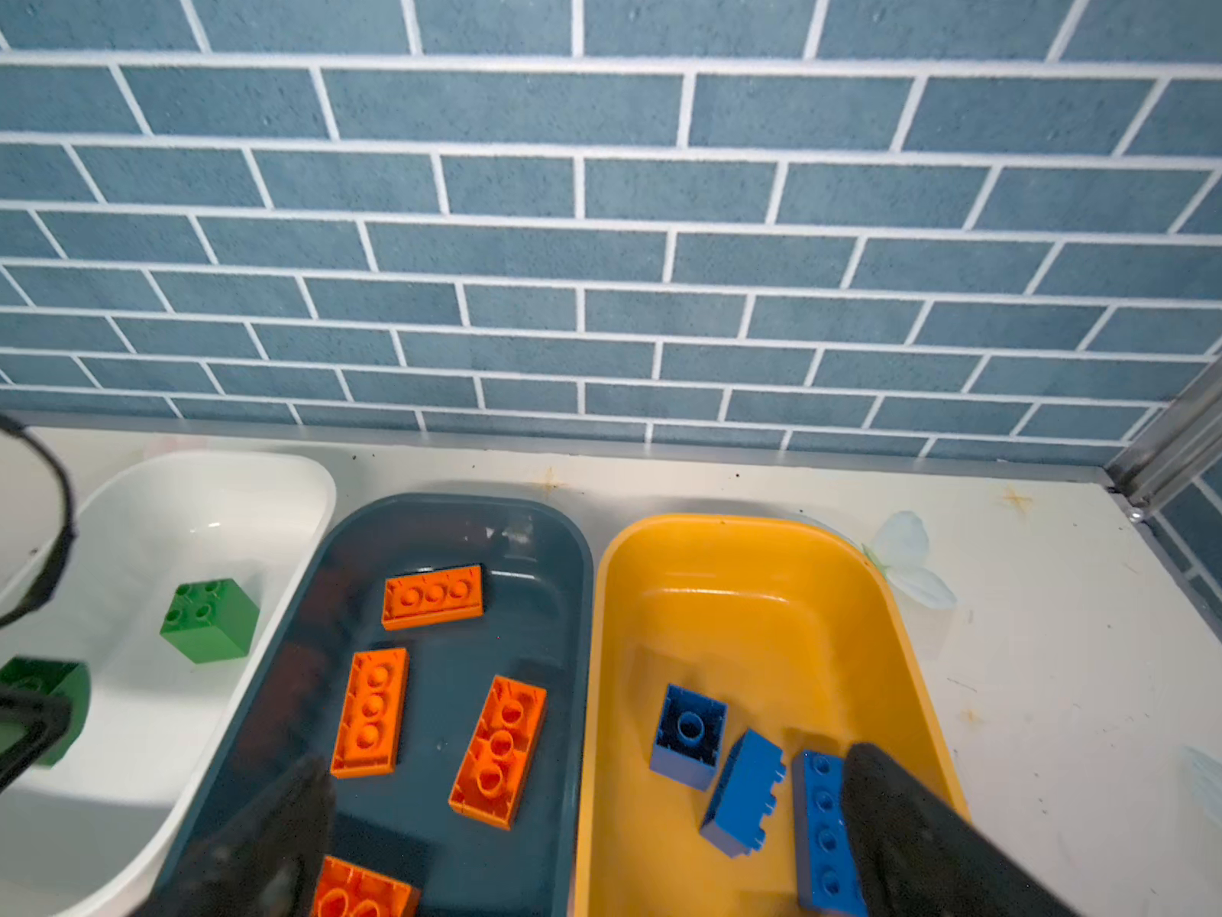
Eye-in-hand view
The blue brick at pixel [790, 112] — how long is it, in m?
Answer:
Approx. 0.12 m.
I'd like to know which is nearer the camera: the orange lego at pixel [485, 797] or the white container.
Answer:
The orange lego.
